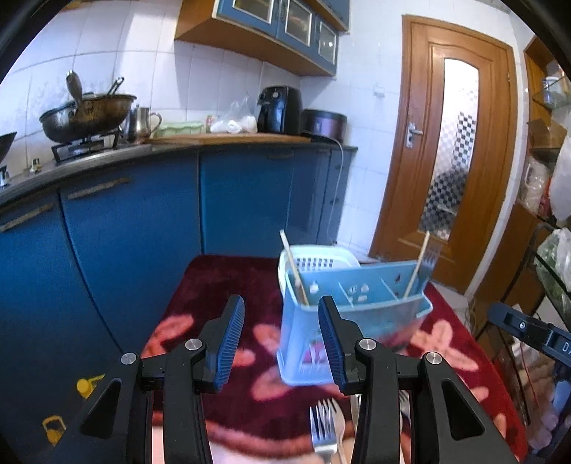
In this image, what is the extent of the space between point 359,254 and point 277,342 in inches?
59.13

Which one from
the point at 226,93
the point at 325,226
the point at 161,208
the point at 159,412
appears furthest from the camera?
the point at 325,226

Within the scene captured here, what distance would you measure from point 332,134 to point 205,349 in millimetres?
1447

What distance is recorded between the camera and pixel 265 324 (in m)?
0.330

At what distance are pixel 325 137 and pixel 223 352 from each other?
138.4cm

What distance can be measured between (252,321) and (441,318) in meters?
0.364

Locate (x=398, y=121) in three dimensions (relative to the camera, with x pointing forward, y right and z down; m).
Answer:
(1.243, 0.750, -0.741)

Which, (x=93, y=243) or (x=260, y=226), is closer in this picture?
(x=93, y=243)

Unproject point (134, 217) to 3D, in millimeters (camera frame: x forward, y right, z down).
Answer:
(450, -356, -39)

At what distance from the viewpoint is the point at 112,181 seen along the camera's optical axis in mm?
372

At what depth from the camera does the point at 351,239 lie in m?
1.730

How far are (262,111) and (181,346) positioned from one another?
3.862 feet

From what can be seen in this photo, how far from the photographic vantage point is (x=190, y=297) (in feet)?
1.184

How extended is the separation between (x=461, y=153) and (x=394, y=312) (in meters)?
1.472

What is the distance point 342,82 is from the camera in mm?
1355

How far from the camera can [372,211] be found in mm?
1567

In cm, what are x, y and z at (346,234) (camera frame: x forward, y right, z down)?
(174.2, 47.8, 1.8)

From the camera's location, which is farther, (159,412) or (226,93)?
(226,93)

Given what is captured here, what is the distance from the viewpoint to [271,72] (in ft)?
4.108

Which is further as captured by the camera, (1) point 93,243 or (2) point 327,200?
(2) point 327,200

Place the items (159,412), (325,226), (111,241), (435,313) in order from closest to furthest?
1. (159,412)
2. (435,313)
3. (111,241)
4. (325,226)

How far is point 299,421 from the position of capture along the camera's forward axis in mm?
184

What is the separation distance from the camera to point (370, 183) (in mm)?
1515
